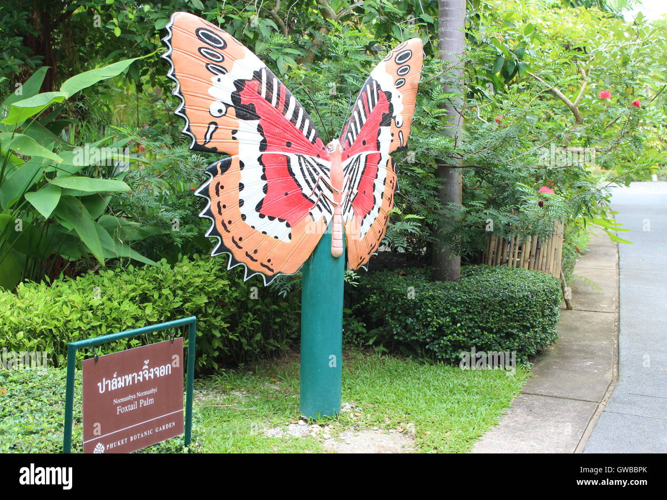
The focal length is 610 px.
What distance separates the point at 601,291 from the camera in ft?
27.9

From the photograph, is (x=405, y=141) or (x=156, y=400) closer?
(x=156, y=400)

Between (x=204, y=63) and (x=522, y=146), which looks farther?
(x=522, y=146)

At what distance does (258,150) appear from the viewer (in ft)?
12.2

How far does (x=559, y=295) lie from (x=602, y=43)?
329cm

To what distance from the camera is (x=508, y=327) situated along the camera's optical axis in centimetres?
552

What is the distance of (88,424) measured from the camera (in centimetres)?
253

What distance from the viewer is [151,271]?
15.2 feet

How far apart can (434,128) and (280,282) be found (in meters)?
2.03

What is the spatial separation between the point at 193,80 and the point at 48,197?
1435 millimetres

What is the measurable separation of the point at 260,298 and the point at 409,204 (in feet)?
5.39

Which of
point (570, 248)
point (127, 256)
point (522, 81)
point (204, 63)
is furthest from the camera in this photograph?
point (570, 248)

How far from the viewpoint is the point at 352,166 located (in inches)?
166

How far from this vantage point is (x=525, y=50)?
20.1 ft

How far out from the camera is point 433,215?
574 centimetres

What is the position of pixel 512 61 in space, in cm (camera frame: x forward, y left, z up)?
(585, -171, 180)

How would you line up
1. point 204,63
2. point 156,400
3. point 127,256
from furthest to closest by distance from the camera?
point 127,256 > point 204,63 > point 156,400

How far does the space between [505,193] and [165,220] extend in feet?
9.87

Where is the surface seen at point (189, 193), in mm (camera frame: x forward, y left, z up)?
(5300, 1247, 490)

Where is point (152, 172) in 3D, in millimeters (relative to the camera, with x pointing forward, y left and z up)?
(4980, 1468, 630)

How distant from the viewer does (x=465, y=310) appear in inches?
218

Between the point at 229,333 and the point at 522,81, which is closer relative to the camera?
the point at 229,333

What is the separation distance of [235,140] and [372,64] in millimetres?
2758
